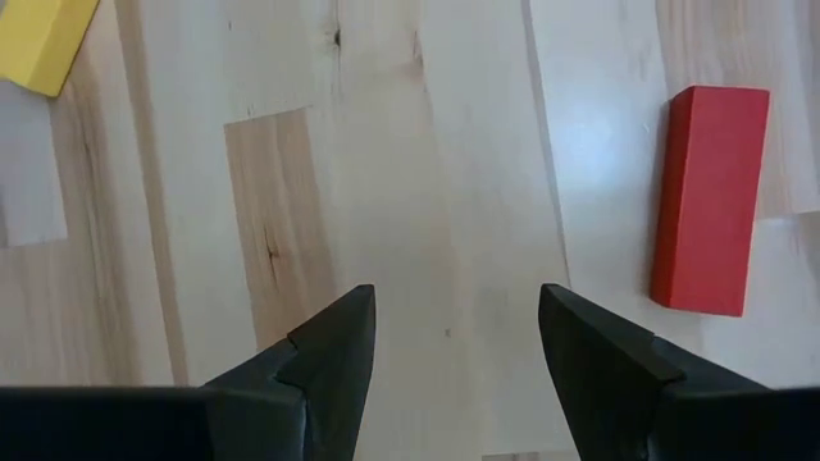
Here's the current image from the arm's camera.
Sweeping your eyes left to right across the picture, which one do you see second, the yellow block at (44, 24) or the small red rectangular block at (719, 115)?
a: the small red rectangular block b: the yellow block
a: the small red rectangular block

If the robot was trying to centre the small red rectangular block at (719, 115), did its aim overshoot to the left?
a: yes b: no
a: yes

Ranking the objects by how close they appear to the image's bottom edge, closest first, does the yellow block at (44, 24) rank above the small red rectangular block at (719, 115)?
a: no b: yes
a: no

